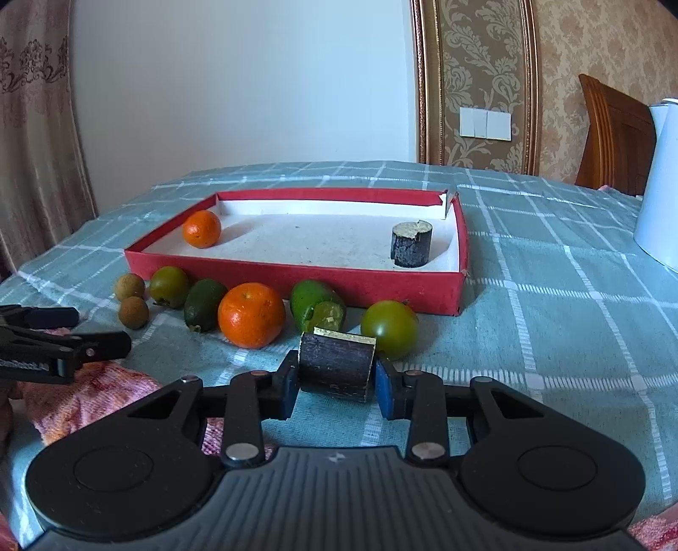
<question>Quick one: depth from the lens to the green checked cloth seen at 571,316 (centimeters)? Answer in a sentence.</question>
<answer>In this image, the depth of the green checked cloth seen at 571,316 is roughly 19.7 centimeters.</answer>
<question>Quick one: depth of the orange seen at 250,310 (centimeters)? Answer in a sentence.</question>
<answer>In this image, the depth of the orange seen at 250,310 is roughly 18.6 centimeters.</answer>
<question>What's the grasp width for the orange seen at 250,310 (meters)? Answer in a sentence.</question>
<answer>Width-wise, the orange seen at 250,310 comes in at 0.043 meters.</answer>
